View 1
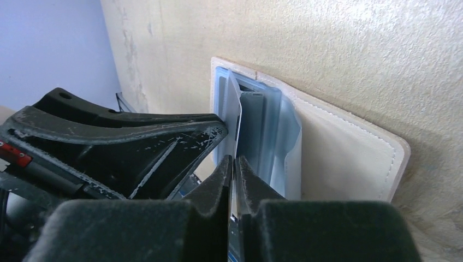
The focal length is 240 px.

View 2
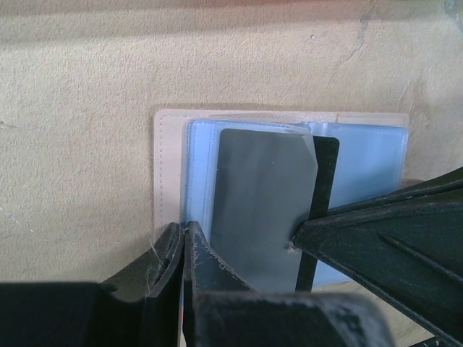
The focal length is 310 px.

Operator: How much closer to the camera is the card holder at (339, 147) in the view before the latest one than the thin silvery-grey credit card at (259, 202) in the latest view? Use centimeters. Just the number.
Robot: 4.0
